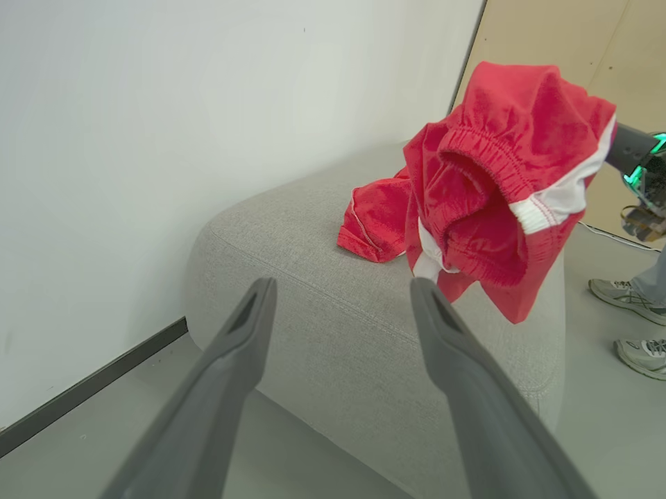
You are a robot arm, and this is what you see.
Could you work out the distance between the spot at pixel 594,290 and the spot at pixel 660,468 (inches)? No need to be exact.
25 in

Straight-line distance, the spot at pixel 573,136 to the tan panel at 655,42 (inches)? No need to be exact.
67 in

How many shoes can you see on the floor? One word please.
Two

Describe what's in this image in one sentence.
Red fabric with white trim is held up over a grey upholstered seat by a white wall, with gripper fingers in the foreground and someone's shoes at the right edge.

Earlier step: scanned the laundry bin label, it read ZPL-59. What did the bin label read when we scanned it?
ZPL-59

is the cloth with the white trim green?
No, it's red.

